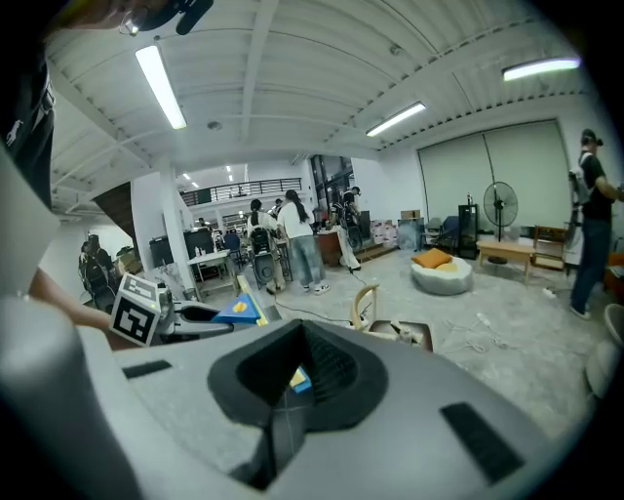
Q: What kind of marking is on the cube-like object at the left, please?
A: A black-and-white square marker pattern
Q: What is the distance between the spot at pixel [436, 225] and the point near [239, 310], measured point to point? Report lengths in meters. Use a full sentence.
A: The spot at pixel [436, 225] and the point near [239, 310] sit about 4.37 metres from each other.
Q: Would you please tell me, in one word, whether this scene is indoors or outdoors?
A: Indoors
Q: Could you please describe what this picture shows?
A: A wide-angle view past a grey gripper shows a large white room with several people standing around, a standing fan, some wooden furniture and a round pouf with an orange cushion on it.
